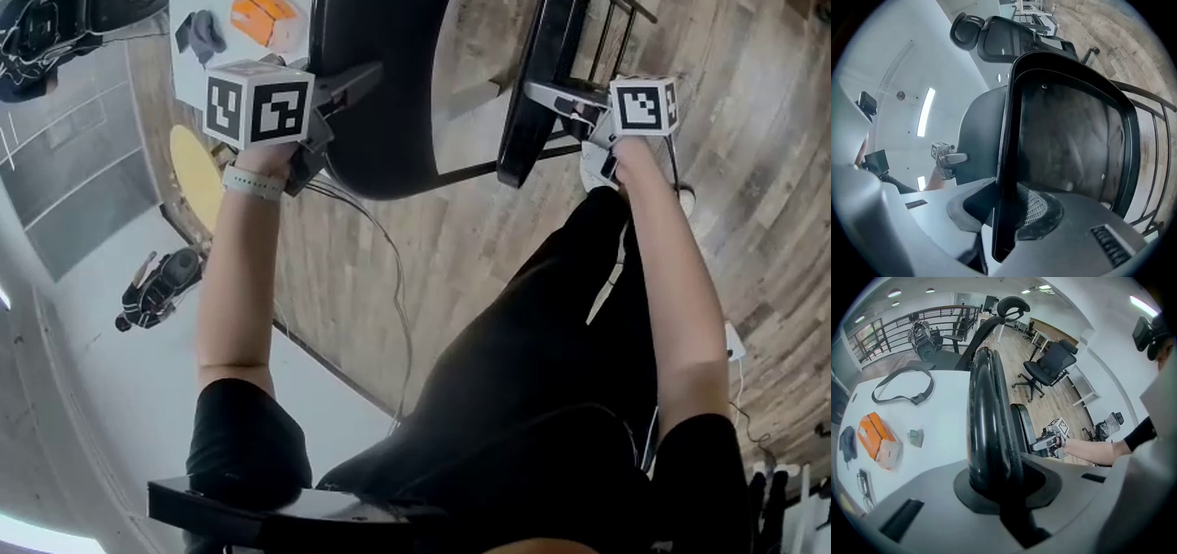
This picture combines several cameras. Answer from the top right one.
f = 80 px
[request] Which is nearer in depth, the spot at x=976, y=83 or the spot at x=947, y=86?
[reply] The spot at x=947, y=86, by the look of it.
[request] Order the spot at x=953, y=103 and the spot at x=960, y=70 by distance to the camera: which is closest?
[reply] The spot at x=960, y=70, by the look of it.
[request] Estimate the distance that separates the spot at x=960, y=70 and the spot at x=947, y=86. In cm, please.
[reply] 77 cm or so.
